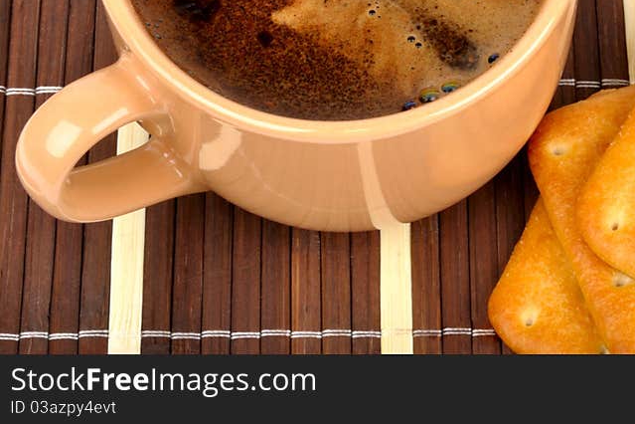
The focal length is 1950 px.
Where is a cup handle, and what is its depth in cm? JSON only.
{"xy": [86, 129], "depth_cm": 32.8}
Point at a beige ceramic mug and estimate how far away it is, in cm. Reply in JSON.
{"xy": [286, 145], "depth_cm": 32.8}
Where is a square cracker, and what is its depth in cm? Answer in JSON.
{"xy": [595, 277], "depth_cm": 36.5}
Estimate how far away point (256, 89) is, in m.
0.340
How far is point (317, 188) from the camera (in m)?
0.345
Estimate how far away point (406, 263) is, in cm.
38.2
